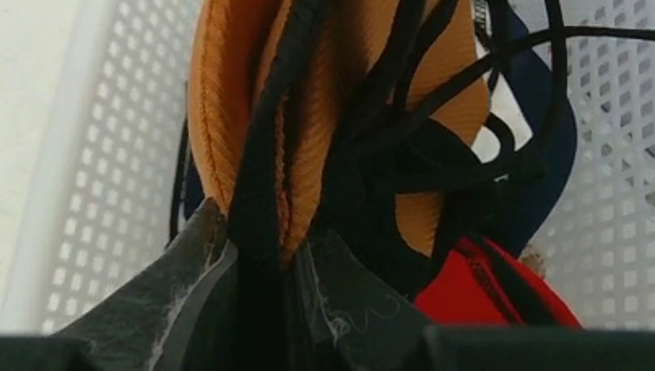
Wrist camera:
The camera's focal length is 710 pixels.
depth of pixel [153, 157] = 35 centimeters
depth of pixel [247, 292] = 11 centimeters
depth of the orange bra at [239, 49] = 12 centimeters
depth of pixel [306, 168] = 12 centimeters
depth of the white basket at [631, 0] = 33 centimeters
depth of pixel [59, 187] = 28 centimeters
